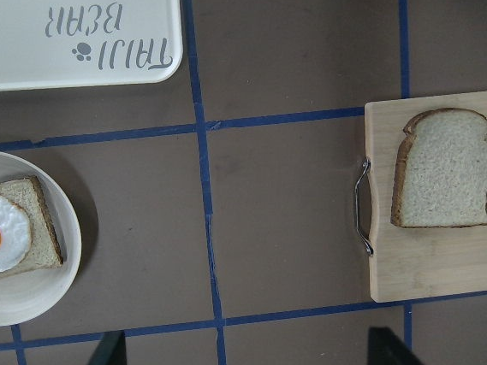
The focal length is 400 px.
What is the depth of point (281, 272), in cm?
48.1
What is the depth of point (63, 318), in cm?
47.8
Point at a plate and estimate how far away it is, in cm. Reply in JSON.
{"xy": [14, 299], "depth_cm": 46.2}
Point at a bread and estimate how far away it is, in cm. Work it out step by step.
Location: (440, 178)
Edges: (439, 109), (439, 226)
Size in pixels = 226 - 109 = 117 px
Physical size ≈ 13.0 cm
Depth = focal length * physical size / size in pixels = 400 * 13.0 / 117 = 44.4 cm
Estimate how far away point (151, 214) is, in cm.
46.2
